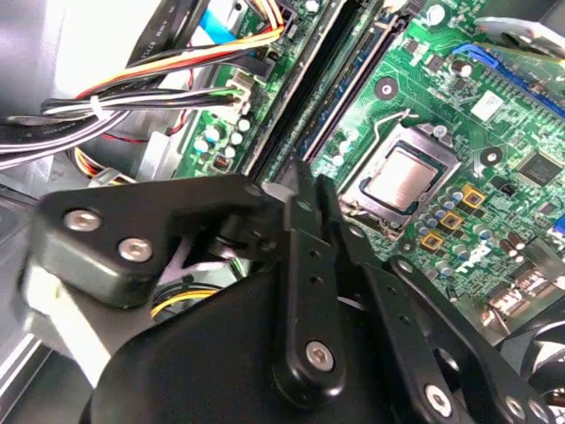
sensor-to-point <275, 397> distance ... 0.06 m
point <451, 25> camera range ... 0.17 m
point <407, 28> vs point <26, 47> closest ... point <407, 28>
real distance point <407, 28> to point <451, 25> ... 0.02 m
depth at point <559, 165> ... 0.20 m
distance camera to point <100, 170> ... 0.20 m
estimated depth of point <139, 326> ... 0.07 m
